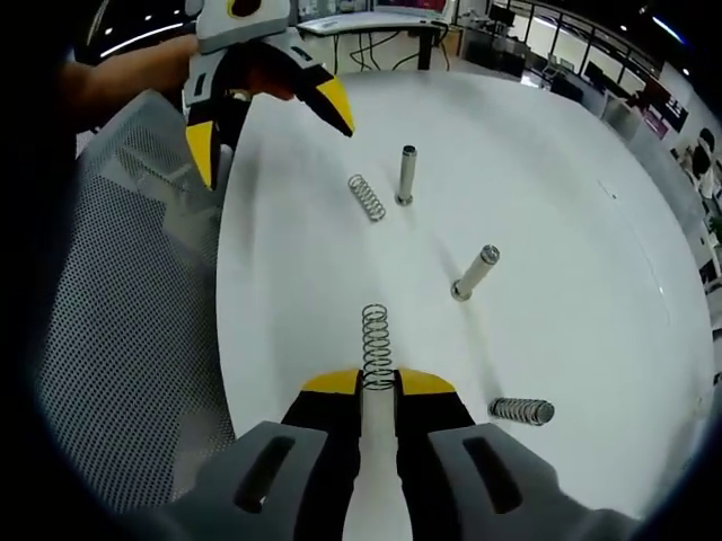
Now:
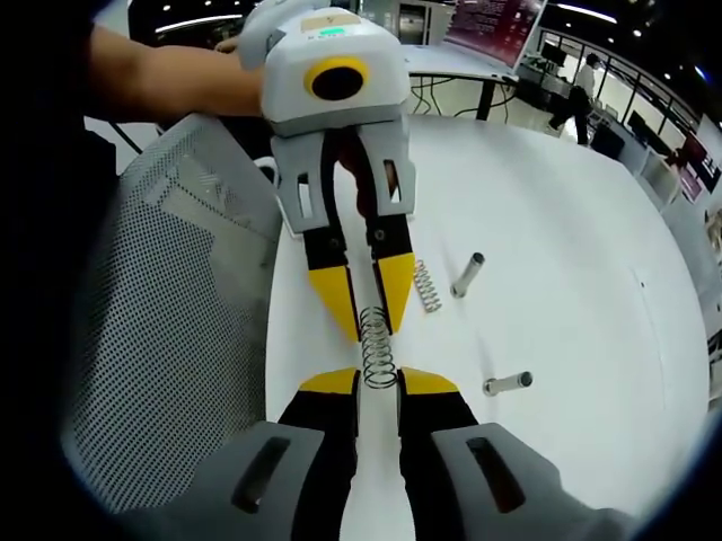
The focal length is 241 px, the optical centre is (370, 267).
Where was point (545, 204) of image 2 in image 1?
[492, 126]
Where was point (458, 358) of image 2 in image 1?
[415, 263]
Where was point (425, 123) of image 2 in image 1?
[364, 77]
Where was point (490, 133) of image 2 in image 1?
[432, 80]
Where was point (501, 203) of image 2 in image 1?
[443, 127]
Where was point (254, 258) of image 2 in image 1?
[203, 216]
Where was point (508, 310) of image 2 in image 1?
[464, 212]
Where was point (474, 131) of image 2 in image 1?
[415, 79]
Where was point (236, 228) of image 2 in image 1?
[183, 190]
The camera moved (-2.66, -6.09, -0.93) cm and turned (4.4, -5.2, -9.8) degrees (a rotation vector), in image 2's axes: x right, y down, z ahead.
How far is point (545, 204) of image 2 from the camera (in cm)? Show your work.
Same point in image 1: (492, 126)
Lens distortion: too large to triangulate
Estimated depth: about 29.8 cm
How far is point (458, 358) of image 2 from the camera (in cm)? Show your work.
Same point in image 1: (415, 263)
Lens distortion: too large to triangulate
Estimated depth: about 18.7 cm
